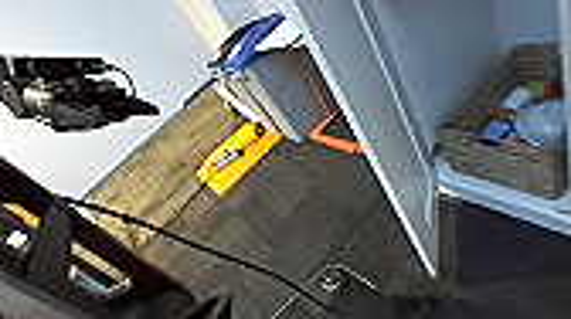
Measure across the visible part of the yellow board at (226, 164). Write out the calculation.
True size ≈ 49.3 cm
Edge pixels: (208, 183), (256, 135)
Size in the image = √((256 - 208)² + (183 - 135)²) = 68 px
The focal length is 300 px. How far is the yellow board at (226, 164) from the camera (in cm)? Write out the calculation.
Depth = focal length × true size / size in the image = 300 × 49.3 / 68 = 217.5 cm
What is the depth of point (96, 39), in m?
1.853
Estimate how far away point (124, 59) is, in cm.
195.2
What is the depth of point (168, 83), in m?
2.109
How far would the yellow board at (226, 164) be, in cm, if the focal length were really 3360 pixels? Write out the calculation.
Depth = focal length × true size / size in the image = 3360 × 49.3 / 68 = 2436.0 cm
